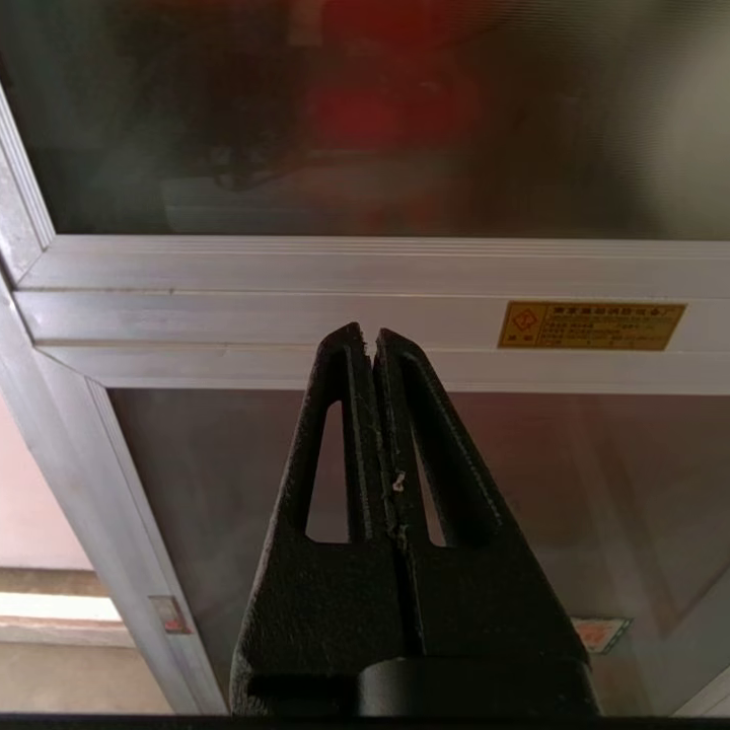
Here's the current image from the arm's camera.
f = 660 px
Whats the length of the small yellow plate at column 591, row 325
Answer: 3.7 in
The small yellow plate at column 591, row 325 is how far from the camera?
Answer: 13.8 in
